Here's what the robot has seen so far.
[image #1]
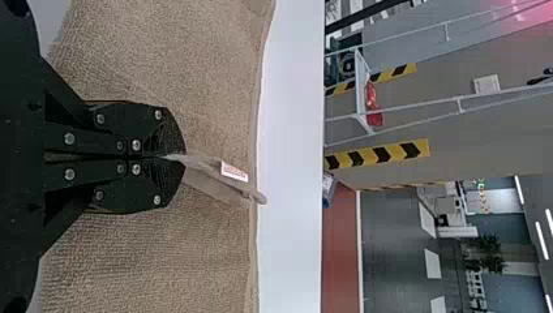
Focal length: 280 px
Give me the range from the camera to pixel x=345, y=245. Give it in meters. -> 2.48
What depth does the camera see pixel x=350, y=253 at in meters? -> 2.55
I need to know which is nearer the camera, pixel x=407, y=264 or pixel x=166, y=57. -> pixel x=166, y=57
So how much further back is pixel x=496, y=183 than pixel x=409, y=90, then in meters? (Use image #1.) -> 9.23
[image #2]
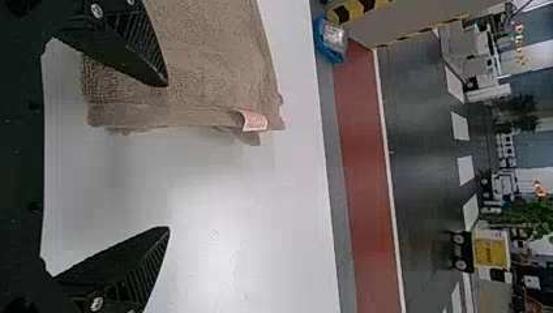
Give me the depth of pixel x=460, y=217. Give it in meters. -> 5.16
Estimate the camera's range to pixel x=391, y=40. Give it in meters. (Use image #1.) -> 2.15
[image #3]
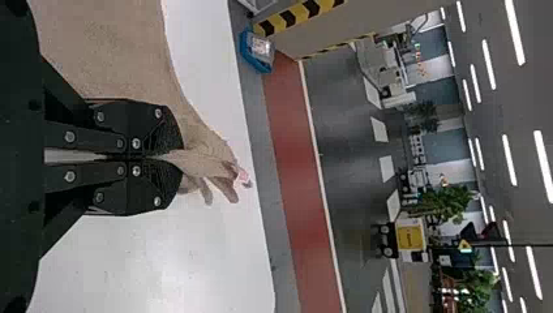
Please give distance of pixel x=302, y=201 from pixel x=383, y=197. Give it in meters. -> 3.83
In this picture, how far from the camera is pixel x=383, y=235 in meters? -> 4.98
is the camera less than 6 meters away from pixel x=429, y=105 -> No.
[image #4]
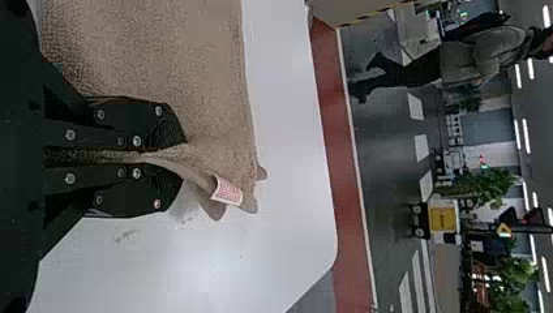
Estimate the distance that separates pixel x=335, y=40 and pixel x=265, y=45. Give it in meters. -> 2.79
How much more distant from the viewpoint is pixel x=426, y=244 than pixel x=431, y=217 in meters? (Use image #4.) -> 0.93
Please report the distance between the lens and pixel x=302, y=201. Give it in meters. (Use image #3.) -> 2.57
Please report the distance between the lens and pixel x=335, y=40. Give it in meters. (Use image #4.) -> 2.88
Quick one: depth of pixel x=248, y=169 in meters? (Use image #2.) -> 0.30
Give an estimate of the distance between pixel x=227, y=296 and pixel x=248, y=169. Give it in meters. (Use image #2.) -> 0.13
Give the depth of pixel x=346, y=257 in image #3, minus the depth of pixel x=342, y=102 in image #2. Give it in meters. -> 1.04
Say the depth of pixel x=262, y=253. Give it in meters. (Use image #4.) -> 0.32
